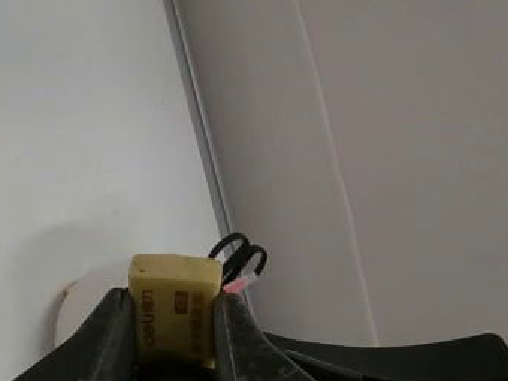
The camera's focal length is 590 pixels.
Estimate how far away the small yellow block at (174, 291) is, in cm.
14.5
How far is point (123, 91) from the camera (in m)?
0.646
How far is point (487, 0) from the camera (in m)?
0.604
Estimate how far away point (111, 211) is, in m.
0.599
